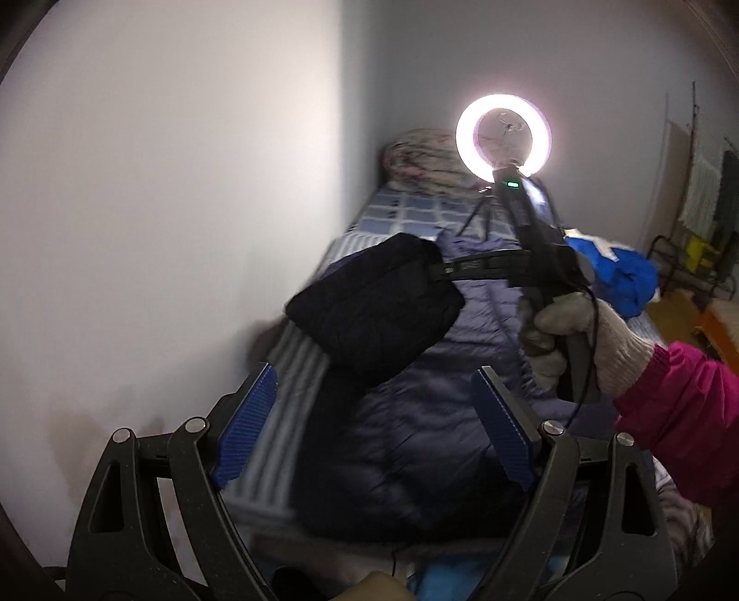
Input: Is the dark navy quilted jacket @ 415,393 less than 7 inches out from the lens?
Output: no
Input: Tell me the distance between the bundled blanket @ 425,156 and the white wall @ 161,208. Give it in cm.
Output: roughly 127.4 centimetres
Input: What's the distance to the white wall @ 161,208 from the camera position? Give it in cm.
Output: roughly 20.9 centimetres
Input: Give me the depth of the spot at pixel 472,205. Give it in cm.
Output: roughly 126.2 centimetres
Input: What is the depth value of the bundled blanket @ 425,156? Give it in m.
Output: roughly 1.250 metres
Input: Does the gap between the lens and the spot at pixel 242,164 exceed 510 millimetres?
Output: no
